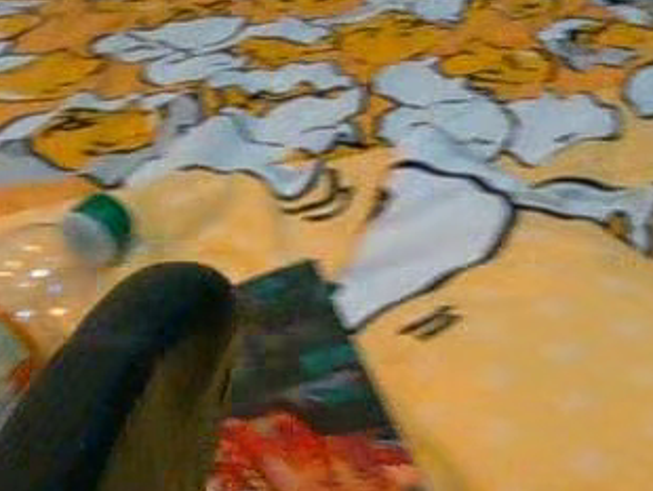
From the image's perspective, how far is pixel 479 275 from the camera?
1.173 feet

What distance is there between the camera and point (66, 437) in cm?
6.8

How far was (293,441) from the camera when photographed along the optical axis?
30.9cm

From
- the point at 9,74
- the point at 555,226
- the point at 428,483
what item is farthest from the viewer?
the point at 9,74

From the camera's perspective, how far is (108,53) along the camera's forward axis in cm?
87.5

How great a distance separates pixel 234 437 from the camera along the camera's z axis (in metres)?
0.318

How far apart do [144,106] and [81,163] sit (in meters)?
0.118

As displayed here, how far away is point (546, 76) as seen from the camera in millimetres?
709

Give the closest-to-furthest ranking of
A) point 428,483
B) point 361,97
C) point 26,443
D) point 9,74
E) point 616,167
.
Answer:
point 26,443 < point 428,483 < point 616,167 < point 361,97 < point 9,74

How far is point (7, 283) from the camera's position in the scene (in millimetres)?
369

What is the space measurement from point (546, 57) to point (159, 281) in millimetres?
719

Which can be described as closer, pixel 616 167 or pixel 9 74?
pixel 616 167

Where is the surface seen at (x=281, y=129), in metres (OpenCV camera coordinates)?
(-0.033, -0.088, 0.655)

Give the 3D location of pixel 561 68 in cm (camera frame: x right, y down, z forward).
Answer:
(20.7, -15.6, 72.8)

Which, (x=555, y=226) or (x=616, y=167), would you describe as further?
(x=616, y=167)

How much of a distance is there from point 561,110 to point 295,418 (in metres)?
0.402

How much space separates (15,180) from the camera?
607 millimetres

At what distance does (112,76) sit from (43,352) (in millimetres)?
498

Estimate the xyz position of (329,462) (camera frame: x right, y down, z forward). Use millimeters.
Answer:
(2, 75, 296)

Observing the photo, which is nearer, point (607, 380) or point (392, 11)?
point (607, 380)

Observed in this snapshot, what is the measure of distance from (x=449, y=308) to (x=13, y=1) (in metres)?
0.940

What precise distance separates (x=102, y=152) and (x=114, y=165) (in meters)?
0.029

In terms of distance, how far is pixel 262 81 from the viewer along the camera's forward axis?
2.532 feet
